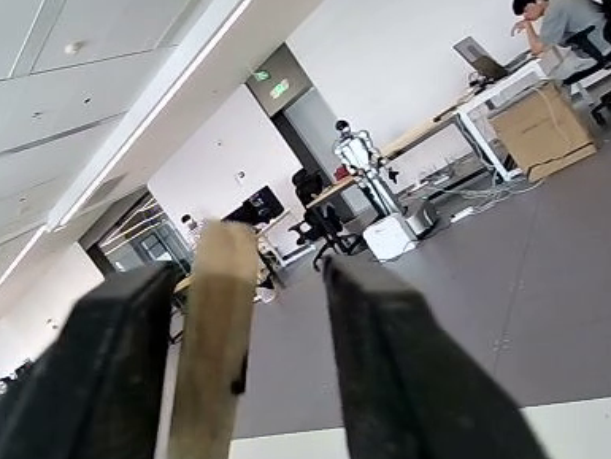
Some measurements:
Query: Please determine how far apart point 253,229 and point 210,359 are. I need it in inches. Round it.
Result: roughly 1 inch
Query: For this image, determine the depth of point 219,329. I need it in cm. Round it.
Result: roughly 9 centimetres
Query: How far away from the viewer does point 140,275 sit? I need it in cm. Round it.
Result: roughly 8 centimetres
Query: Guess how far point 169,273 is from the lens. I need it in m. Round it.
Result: roughly 0.09 metres
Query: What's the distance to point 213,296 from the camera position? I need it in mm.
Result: roughly 89 millimetres
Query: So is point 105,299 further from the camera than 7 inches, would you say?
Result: nope
